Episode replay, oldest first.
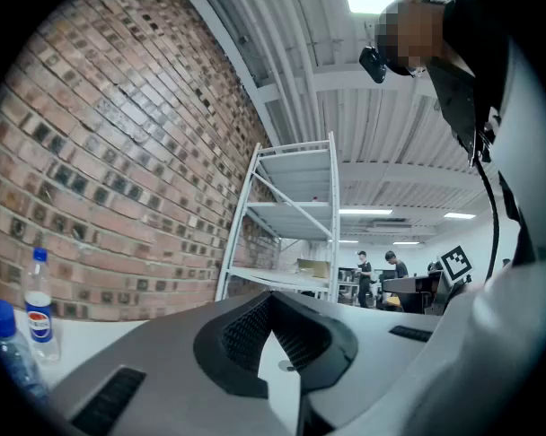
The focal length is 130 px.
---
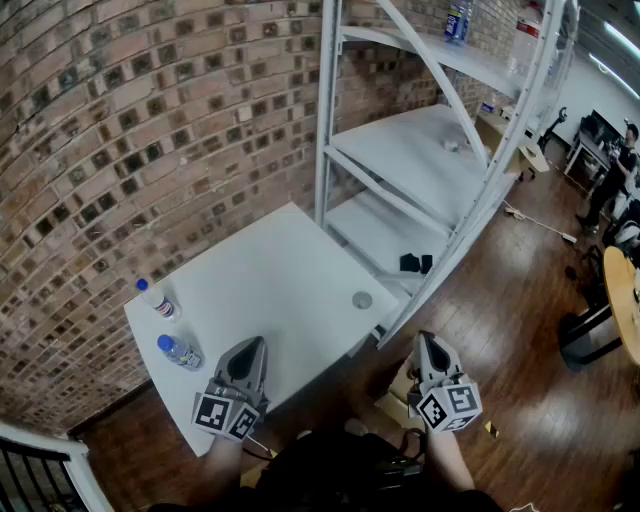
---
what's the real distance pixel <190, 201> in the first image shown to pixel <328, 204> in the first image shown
70.6 cm or so.
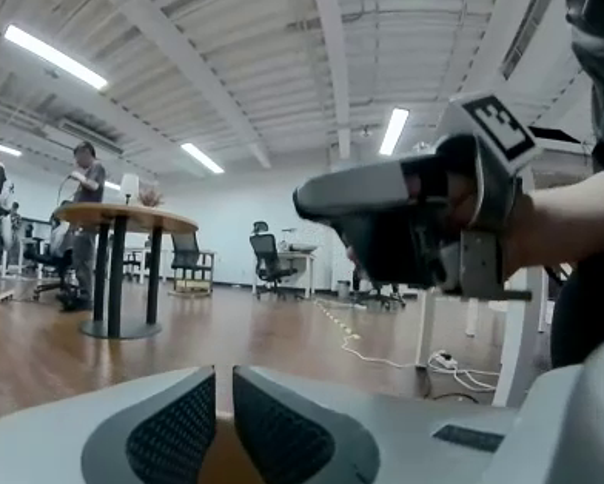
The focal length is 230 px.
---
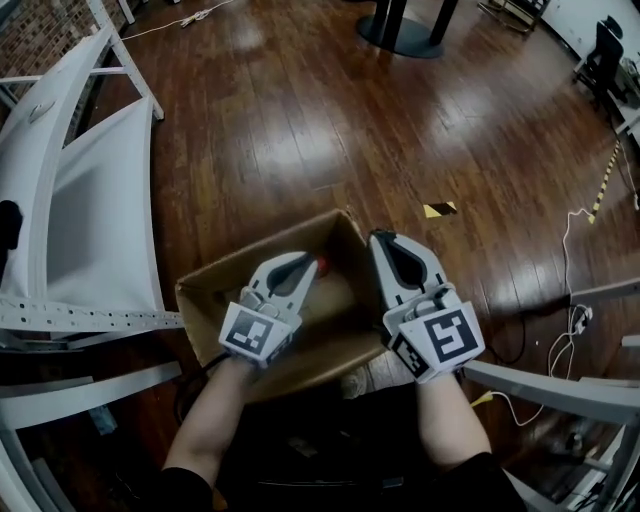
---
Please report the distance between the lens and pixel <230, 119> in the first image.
Around 76.3 cm.
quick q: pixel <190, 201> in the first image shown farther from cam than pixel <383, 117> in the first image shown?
no
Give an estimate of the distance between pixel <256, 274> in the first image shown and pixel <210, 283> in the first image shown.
~27.8 cm
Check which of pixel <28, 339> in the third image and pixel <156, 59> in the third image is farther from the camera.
pixel <156, 59> in the third image
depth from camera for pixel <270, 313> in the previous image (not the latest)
It's about 248.1 cm away.
